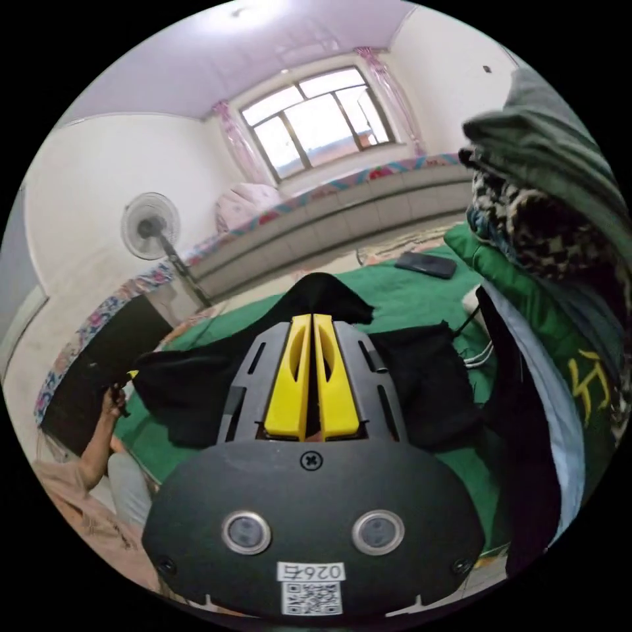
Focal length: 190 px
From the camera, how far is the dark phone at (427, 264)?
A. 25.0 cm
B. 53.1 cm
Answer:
B. 53.1 cm
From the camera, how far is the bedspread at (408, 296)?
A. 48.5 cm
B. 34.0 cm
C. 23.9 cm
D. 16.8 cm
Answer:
A. 48.5 cm
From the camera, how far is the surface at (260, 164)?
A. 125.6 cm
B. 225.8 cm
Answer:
B. 225.8 cm
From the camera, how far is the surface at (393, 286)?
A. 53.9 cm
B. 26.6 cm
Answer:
A. 53.9 cm
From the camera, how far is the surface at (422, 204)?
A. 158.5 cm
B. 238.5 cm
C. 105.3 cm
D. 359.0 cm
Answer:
C. 105.3 cm
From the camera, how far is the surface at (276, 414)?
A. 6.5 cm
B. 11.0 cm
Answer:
A. 6.5 cm
